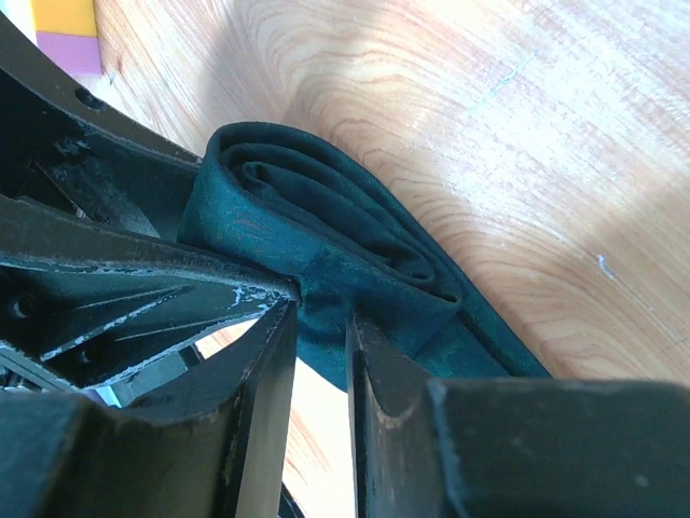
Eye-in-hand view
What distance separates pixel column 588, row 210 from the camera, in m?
0.120 meters.
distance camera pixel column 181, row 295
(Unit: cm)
14.0 centimeters.
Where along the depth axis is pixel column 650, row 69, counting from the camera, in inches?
4.1 inches.
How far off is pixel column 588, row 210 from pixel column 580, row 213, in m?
0.002 meters.
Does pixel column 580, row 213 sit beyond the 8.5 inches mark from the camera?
No.
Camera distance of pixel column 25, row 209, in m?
0.113 meters.
